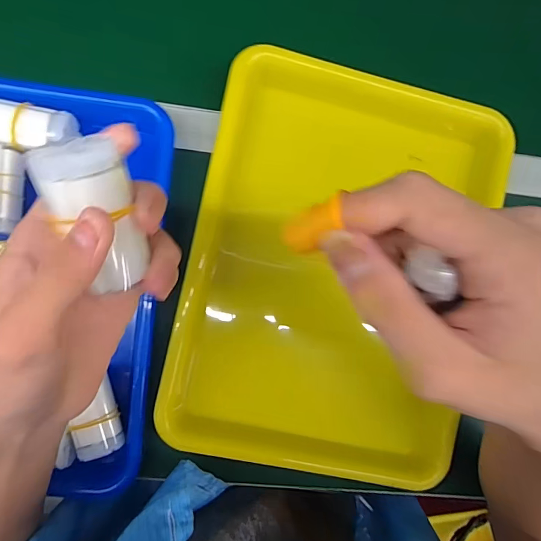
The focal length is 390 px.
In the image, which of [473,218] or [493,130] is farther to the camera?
[493,130]

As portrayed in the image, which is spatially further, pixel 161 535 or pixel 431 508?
pixel 431 508

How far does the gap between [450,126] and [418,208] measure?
0.284 meters

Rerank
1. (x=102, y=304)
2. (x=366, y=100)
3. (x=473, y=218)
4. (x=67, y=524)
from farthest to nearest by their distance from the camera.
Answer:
1. (x=366, y=100)
2. (x=67, y=524)
3. (x=102, y=304)
4. (x=473, y=218)

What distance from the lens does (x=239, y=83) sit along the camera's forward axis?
1.065 ft

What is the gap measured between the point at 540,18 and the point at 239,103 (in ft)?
2.491

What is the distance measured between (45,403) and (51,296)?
0.062 meters

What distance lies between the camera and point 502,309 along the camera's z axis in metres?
0.124

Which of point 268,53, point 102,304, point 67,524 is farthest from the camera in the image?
point 268,53

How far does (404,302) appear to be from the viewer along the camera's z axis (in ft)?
0.433

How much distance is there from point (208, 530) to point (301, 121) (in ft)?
1.168

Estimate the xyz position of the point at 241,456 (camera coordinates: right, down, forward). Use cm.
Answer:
(-2.4, 15.6, 32.1)

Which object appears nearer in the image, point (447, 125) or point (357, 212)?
point (357, 212)

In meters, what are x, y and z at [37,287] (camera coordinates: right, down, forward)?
(-0.092, 0.007, 0.153)

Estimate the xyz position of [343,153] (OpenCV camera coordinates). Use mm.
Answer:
(69, -110, 373)

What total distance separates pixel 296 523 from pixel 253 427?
118mm

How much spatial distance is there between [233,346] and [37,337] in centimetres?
21.5

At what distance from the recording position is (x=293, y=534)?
0.358 m

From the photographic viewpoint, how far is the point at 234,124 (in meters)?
0.327

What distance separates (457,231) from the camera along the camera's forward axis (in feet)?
0.402

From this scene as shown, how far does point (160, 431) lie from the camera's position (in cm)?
30.0

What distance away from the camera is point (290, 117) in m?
0.353

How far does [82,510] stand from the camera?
309 millimetres
